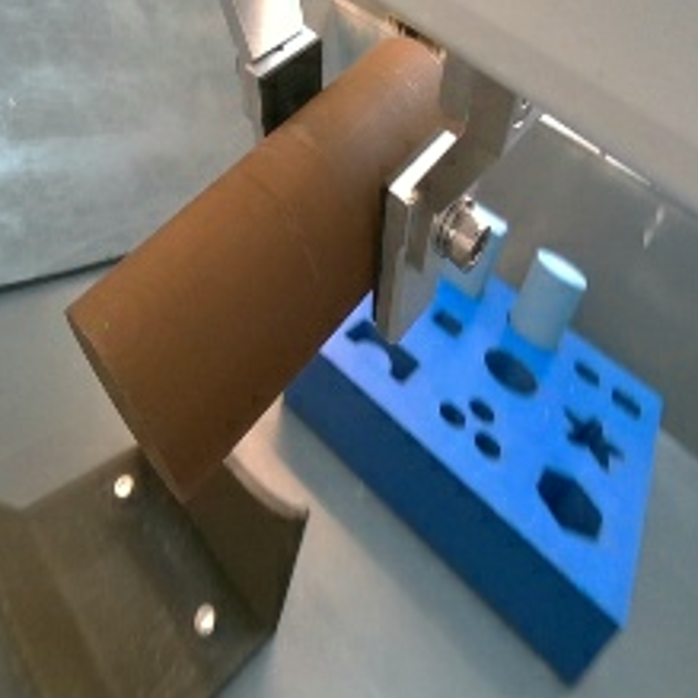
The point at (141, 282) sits 103 millimeters from the camera.
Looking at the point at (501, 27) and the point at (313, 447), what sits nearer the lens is the point at (501, 27).
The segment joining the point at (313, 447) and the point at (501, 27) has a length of 296 millimeters.
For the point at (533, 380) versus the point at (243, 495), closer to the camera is the point at (243, 495).
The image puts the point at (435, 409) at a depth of 333 millimeters.
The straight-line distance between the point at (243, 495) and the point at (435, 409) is 146 millimeters.
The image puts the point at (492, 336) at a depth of 418 millimeters.
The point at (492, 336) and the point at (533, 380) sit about 42 millimeters from each other.
